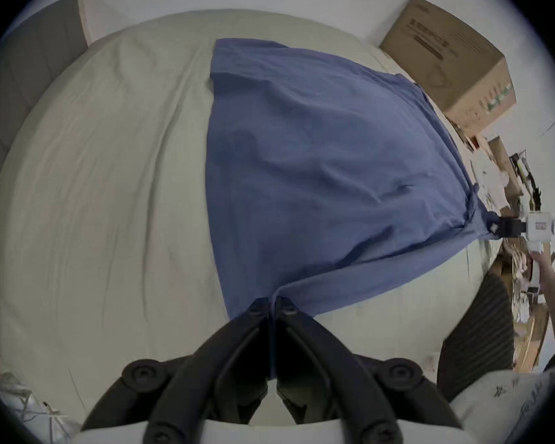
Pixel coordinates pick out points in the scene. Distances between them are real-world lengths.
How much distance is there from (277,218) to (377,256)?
9.7cm

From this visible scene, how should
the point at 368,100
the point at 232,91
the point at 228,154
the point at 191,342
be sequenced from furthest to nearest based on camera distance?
1. the point at 368,100
2. the point at 232,91
3. the point at 228,154
4. the point at 191,342

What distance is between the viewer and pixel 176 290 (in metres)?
0.111

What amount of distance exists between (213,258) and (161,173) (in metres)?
0.085

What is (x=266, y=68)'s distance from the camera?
7.76 inches

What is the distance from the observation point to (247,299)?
0.121 meters

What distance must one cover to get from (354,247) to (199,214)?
129mm

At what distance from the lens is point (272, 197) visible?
145 millimetres

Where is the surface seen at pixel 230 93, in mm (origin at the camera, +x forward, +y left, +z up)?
(174, 53, 149)

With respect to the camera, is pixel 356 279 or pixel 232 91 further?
pixel 232 91

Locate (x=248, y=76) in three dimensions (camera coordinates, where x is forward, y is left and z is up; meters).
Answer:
(0.179, 0.034, 0.180)

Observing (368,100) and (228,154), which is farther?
(368,100)

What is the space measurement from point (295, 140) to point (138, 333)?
0.699 feet

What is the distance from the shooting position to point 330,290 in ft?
0.435

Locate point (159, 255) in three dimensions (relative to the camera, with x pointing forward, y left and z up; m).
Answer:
(0.114, 0.085, -0.025)

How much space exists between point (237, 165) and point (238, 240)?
0.064m

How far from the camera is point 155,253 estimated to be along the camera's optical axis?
11.3 cm

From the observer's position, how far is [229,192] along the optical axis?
14.1 cm

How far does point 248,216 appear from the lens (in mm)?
139

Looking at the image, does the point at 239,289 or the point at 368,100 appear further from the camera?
the point at 368,100

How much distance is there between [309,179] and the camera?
157mm

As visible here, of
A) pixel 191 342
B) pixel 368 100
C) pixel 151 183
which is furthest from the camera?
pixel 368 100

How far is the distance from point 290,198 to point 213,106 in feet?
0.438
